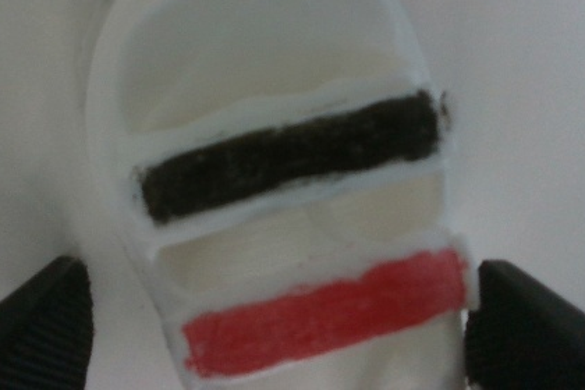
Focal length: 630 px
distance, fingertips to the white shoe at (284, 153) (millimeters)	43
